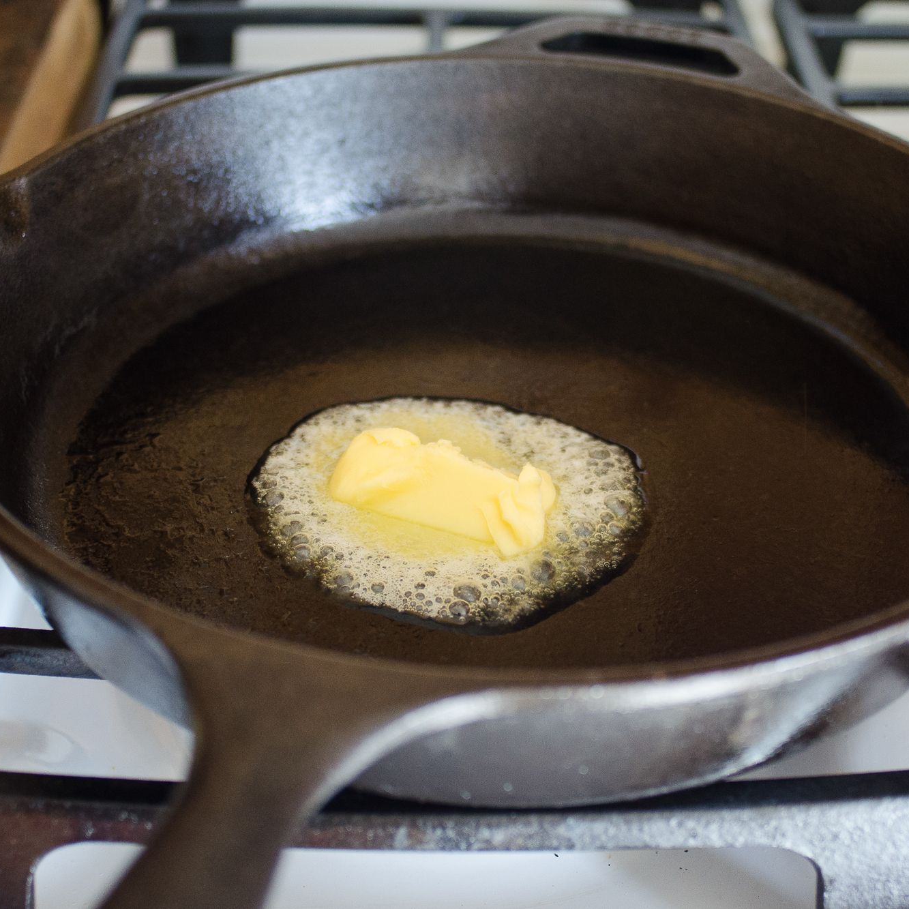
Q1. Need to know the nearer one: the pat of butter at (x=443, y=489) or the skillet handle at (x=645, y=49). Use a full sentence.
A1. Of the two, the pat of butter at (x=443, y=489) and the skillet handle at (x=645, y=49), the one nearest the camera is the pat of butter.

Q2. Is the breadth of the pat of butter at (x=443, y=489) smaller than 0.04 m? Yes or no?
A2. yes

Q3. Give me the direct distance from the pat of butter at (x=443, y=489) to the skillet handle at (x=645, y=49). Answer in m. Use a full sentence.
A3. The 3D distance between the pat of butter at (x=443, y=489) and the skillet handle at (x=645, y=49) comes to 0.212 m.

